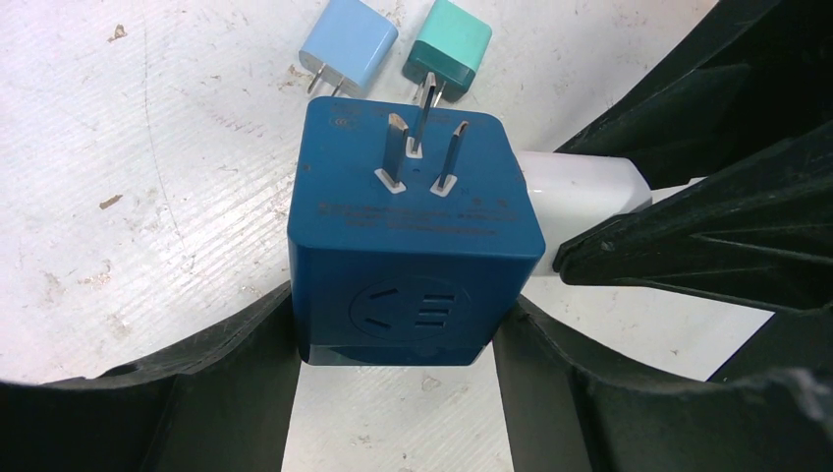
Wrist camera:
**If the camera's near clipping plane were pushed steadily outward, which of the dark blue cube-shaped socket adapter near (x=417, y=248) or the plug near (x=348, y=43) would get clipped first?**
the dark blue cube-shaped socket adapter

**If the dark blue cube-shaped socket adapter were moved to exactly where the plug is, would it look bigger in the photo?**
no

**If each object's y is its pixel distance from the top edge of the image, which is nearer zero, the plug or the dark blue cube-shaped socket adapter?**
the plug

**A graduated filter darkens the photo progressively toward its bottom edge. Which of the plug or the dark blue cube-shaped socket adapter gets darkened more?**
the dark blue cube-shaped socket adapter

